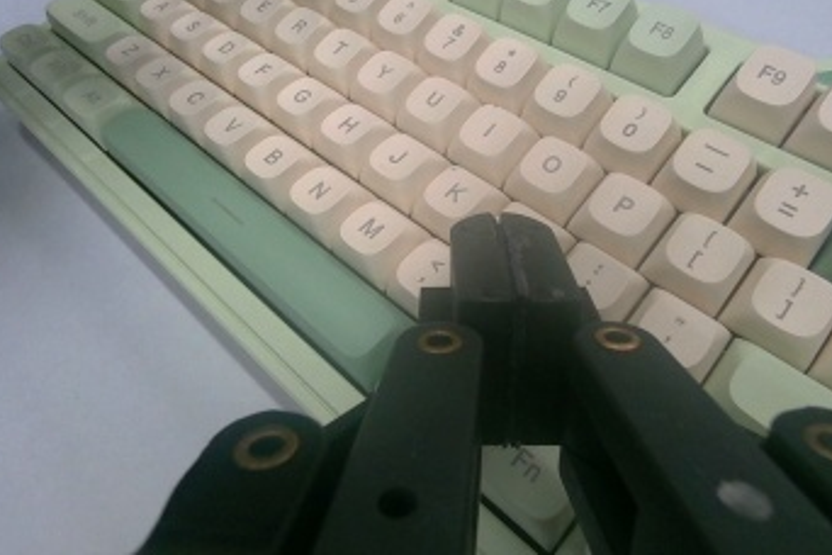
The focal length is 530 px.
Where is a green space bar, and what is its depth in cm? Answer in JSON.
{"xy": [339, 312], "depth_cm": 11.7}
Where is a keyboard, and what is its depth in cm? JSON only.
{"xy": [293, 115], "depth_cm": 14.4}
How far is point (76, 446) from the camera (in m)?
0.14
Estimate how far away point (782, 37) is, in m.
0.18
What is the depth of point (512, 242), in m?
0.09
